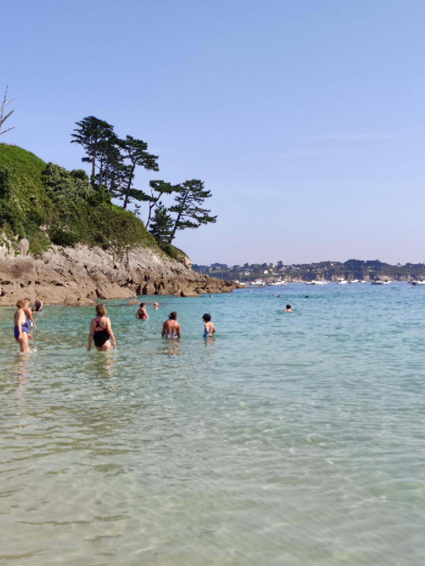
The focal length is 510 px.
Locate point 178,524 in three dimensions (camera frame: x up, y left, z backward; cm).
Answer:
(-217, 31, -460)

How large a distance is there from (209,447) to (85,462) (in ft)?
5.41

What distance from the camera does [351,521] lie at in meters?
4.68

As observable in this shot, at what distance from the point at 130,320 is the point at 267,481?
2405cm

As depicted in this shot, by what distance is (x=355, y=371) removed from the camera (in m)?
12.9

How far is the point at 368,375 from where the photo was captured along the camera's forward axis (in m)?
12.4

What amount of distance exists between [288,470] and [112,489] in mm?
2023

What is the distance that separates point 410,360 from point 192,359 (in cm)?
631

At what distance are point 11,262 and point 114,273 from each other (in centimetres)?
2270

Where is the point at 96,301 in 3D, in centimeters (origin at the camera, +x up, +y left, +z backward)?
(-173, 1098, -4854)

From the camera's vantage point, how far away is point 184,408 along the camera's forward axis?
9.16 m

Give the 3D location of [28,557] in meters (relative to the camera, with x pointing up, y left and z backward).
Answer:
(-2.15, 1.44, -4.01)

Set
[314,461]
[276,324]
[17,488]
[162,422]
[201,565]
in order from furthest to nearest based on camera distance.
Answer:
[276,324] > [162,422] > [314,461] > [17,488] > [201,565]

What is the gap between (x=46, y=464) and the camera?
608 centimetres

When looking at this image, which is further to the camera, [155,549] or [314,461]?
[314,461]

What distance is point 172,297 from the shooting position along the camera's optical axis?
62441mm

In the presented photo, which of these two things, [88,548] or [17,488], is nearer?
[88,548]

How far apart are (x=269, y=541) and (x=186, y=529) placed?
2.41 feet

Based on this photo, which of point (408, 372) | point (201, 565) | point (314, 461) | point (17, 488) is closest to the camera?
point (201, 565)

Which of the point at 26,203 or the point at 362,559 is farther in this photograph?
the point at 26,203

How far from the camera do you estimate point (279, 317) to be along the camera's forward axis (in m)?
34.5

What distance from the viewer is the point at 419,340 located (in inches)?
797

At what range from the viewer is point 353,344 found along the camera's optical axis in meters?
19.0
